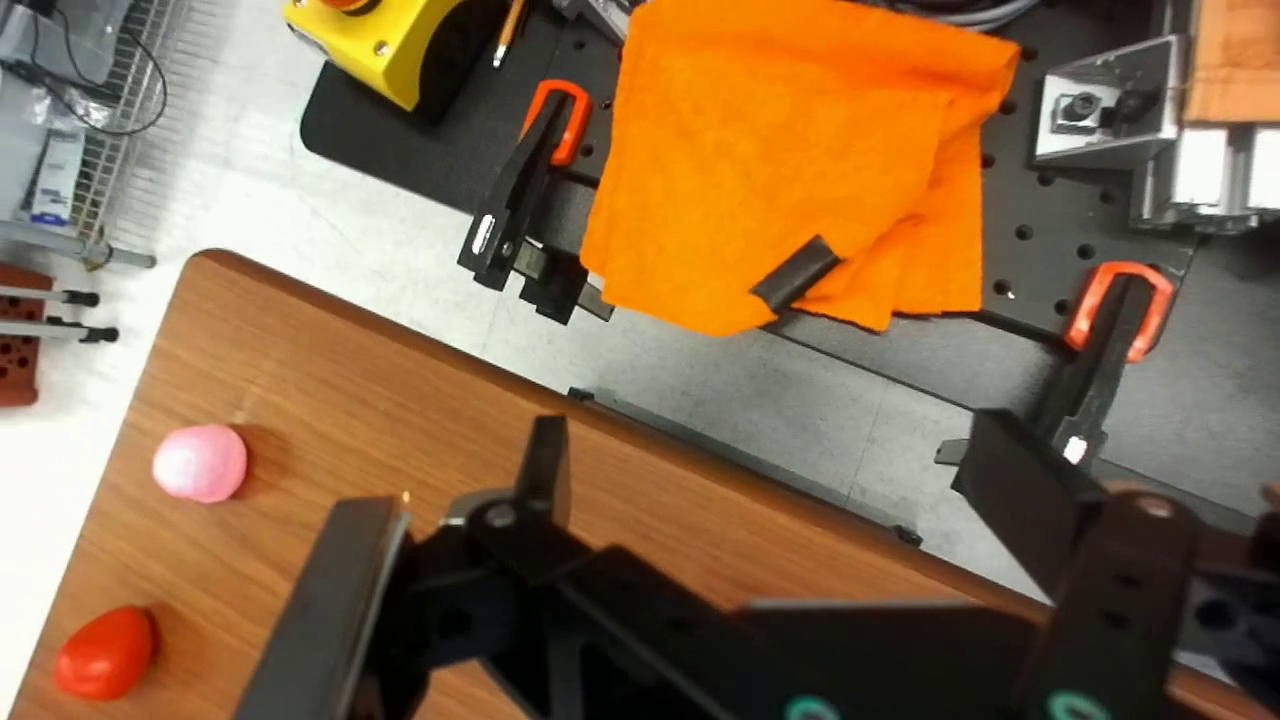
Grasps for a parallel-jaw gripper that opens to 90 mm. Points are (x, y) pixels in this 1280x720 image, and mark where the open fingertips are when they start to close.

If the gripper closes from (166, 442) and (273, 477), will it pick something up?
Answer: Yes

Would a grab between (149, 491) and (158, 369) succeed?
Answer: No

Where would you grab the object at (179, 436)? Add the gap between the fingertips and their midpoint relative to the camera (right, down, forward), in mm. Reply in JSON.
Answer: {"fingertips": [[208, 525], [219, 395]], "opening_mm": 72, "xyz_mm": [-235, 56, 407]}

